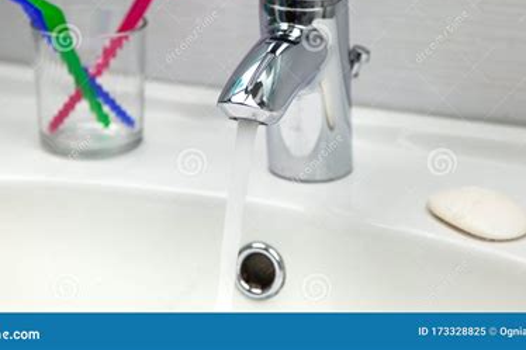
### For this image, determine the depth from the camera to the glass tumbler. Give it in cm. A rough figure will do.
97 centimetres.

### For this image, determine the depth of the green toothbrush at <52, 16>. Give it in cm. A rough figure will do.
94 centimetres.

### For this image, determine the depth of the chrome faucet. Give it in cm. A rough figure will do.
85 centimetres.

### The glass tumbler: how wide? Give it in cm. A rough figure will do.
7 centimetres.

